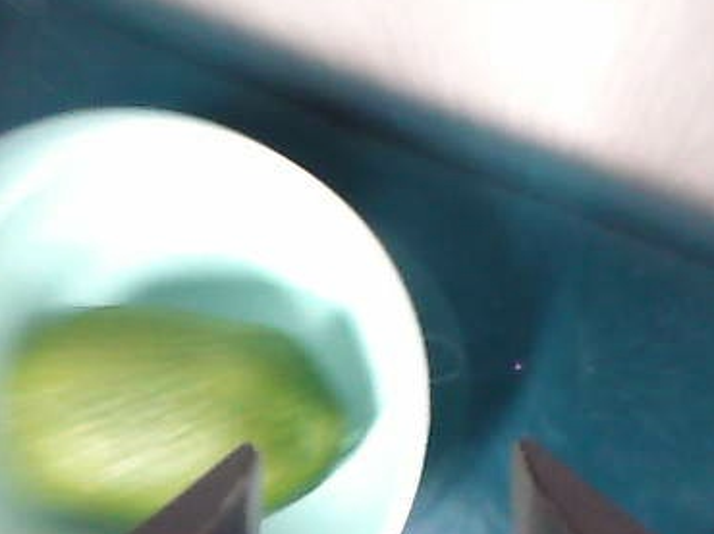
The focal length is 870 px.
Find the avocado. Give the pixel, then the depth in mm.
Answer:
(164, 415), 184 mm

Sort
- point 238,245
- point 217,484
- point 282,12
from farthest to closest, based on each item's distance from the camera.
point 282,12, point 238,245, point 217,484

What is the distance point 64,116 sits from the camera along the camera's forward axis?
250 mm

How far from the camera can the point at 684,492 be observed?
0.709 ft

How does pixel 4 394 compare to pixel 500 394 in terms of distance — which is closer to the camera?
pixel 4 394

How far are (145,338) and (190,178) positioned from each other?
0.142 ft

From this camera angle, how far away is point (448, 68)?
0.232 meters

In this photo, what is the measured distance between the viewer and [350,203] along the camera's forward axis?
0.234m

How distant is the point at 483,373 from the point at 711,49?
0.102 m

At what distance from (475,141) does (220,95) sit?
0.072m

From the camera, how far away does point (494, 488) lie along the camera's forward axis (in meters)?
0.224

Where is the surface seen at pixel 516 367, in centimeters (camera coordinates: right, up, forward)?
(4.1, -2.6, 22.5)

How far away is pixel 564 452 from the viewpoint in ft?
0.727

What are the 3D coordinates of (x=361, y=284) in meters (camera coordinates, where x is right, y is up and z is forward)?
(0.001, -0.004, 0.189)

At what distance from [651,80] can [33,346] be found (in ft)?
0.537

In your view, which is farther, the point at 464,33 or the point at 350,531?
the point at 464,33

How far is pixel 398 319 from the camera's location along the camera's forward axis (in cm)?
17.4

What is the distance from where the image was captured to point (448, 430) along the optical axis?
8.94 inches
